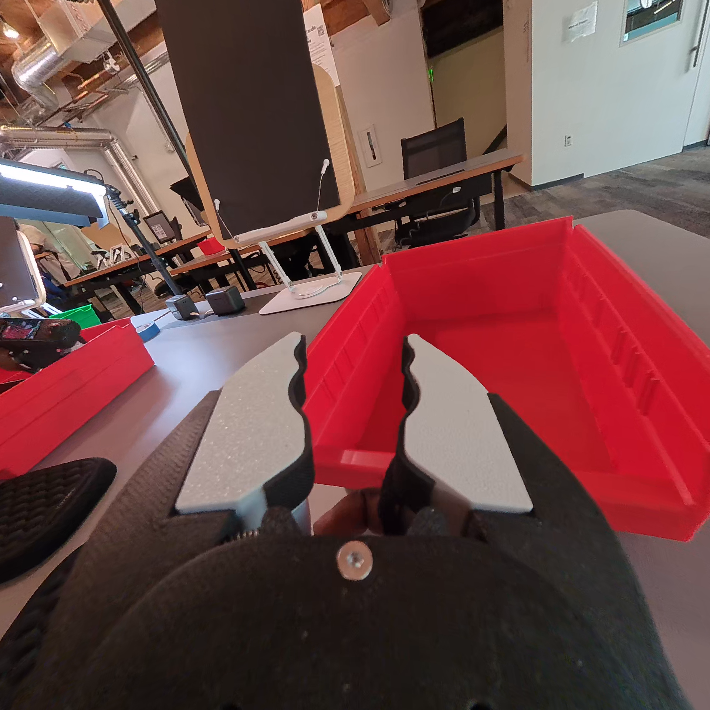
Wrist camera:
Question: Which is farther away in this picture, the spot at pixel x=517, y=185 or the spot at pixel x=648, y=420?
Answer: the spot at pixel x=517, y=185

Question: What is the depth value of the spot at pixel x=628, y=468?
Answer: about 176 mm

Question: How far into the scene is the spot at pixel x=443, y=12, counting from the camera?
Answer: about 4735 mm

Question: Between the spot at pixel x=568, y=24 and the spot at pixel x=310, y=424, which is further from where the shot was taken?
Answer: the spot at pixel x=568, y=24

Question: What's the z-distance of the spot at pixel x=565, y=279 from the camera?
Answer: about 313 mm

